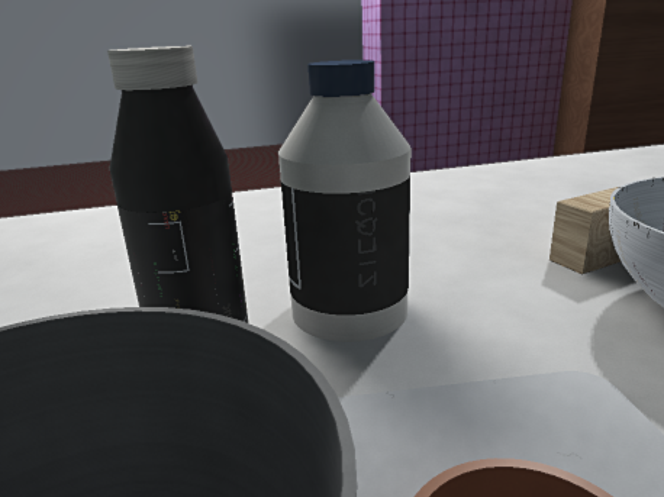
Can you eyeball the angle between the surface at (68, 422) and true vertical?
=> 11°
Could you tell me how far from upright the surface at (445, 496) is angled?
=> 4°
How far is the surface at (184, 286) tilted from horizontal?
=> 90°
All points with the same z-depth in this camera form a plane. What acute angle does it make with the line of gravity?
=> 23°
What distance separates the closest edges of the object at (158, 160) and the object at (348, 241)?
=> 3 cm
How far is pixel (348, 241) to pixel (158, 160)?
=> 9 cm
